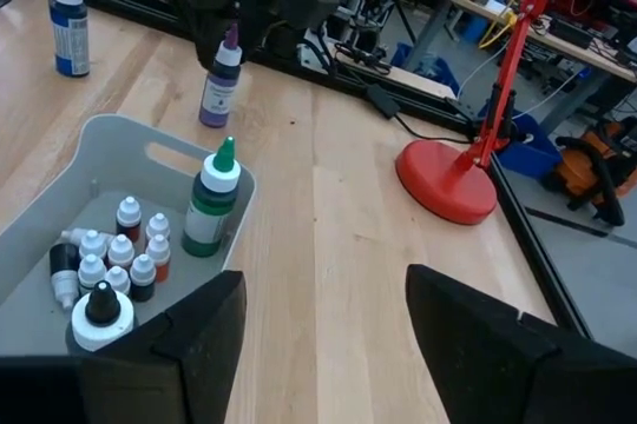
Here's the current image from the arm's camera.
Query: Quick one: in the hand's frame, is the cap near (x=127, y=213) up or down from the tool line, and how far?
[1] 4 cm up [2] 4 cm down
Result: [2]
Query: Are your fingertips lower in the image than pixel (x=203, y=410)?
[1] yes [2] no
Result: [2]
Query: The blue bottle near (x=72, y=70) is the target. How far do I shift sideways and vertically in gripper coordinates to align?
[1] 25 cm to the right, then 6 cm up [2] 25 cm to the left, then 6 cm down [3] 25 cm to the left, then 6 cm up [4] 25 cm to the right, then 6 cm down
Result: [3]
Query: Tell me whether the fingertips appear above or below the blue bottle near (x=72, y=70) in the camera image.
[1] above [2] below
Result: [2]
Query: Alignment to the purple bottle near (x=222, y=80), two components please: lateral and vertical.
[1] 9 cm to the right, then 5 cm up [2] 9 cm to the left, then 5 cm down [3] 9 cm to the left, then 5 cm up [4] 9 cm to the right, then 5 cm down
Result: [3]
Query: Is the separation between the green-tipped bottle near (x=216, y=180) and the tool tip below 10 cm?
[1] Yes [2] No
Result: [2]
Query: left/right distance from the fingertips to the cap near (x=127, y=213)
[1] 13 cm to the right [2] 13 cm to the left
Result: [2]
